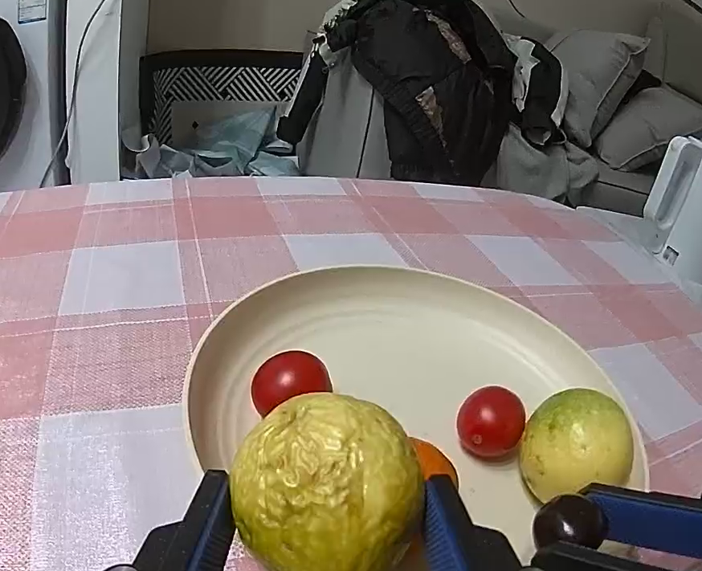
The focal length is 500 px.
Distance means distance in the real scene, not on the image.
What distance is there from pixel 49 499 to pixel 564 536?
0.567 feet

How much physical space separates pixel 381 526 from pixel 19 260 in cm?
28.9

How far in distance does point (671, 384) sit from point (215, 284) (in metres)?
0.296

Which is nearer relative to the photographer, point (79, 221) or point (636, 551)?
point (636, 551)

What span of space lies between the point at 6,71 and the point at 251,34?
2.709 ft

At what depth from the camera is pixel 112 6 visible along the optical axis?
85.0 cm

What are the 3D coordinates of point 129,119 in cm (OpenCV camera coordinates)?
(-56.7, -45.3, 115.7)

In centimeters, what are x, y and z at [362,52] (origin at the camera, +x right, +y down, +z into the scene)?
(2.7, -45.8, 89.4)

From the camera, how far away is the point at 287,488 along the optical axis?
3.62 inches

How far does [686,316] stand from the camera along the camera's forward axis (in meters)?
0.367

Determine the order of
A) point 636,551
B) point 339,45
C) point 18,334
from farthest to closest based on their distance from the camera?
point 339,45, point 18,334, point 636,551

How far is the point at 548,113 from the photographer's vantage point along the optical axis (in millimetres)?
1051

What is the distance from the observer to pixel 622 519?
0.124 metres

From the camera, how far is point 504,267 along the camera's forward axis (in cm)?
35.8

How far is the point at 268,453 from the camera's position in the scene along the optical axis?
3.86 inches

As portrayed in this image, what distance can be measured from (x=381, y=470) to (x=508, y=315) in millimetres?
182

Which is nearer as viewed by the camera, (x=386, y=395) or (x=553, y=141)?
(x=386, y=395)

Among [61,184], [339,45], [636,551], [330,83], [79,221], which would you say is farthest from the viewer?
[330,83]

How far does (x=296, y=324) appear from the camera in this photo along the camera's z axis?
0.236m

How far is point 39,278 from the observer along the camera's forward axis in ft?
0.831

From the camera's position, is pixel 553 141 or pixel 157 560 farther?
pixel 553 141

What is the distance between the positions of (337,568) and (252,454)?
3.1 cm

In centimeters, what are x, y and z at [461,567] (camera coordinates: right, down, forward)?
(2.1, 5.0, 7.7)
